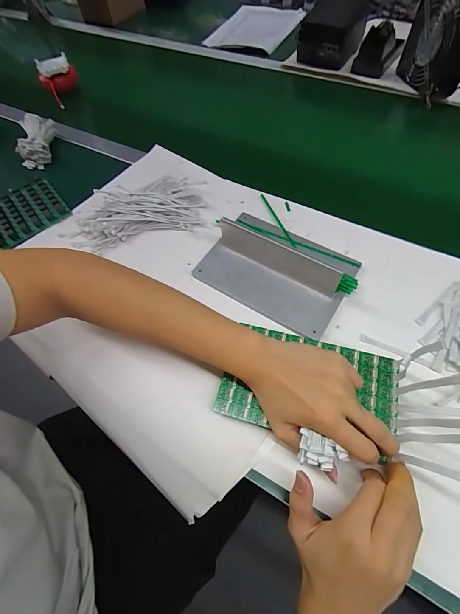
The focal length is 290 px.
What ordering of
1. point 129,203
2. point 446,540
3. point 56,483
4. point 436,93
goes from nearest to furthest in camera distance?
point 446,540 → point 56,483 → point 129,203 → point 436,93

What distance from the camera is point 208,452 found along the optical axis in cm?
32.5

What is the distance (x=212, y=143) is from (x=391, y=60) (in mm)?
472

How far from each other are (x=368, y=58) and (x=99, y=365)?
0.835 metres

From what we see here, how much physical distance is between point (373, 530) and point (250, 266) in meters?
0.310

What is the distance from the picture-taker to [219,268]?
420mm

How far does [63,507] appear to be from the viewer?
0.354 m

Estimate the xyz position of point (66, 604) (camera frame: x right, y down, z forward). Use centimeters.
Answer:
(-17.4, 31.7, 31.2)

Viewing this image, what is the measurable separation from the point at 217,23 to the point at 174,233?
0.825 metres

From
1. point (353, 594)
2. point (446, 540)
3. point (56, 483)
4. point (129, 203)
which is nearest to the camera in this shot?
point (353, 594)

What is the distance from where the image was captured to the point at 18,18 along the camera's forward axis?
0.981 m

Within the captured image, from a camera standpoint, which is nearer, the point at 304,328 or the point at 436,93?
the point at 304,328

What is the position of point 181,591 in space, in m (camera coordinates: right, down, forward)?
(-0.063, 0.370, 0.383)

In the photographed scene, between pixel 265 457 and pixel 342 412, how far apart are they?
0.358 ft

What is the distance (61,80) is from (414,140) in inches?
31.58

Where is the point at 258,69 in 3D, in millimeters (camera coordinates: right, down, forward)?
(68, -573, 709)

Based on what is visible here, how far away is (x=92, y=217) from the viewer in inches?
18.34

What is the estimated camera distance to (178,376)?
1.177ft

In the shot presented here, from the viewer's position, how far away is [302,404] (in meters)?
0.269

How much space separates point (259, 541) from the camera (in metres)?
0.857

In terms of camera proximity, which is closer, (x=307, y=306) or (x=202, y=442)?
(x=202, y=442)

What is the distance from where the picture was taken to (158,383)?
0.358 m

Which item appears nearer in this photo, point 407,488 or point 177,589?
point 407,488
